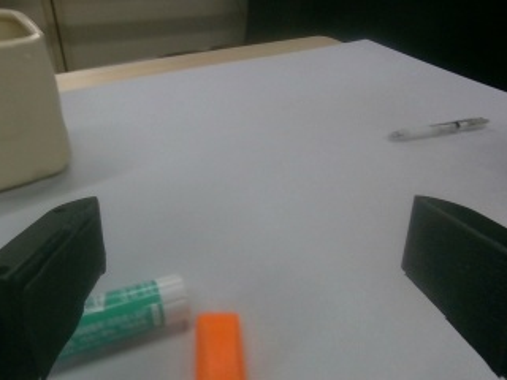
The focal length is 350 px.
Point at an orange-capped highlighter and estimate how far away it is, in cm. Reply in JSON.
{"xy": [219, 328], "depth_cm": 17.8}
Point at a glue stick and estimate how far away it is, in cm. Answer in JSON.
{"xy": [132, 311], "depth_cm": 17.3}
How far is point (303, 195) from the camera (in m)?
0.286
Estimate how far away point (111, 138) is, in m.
0.326
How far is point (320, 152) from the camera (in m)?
0.339
